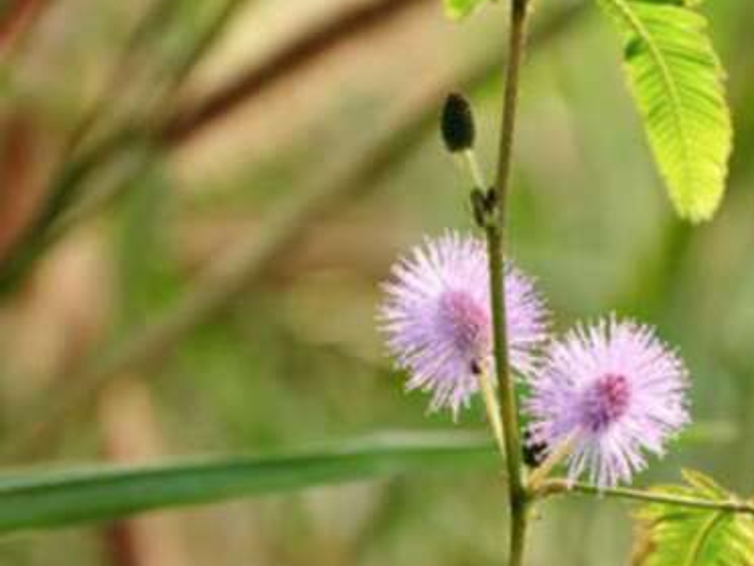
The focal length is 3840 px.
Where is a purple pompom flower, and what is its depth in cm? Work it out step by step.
Position in the image: (455, 317)
Edge pixels: (428, 238), (477, 388)
Span in pixels = √((477 - 428)² + (388 - 238)²) = 158 px
True span ≈ 1.9 cm
Distance = focal length × true span / span in pixels = 3840 × 1.9 / 158 = 46.2 cm
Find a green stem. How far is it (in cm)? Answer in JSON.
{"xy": [507, 390], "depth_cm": 44.4}
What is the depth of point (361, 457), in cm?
58.9
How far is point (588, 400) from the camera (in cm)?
45.0
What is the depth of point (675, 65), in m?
0.456
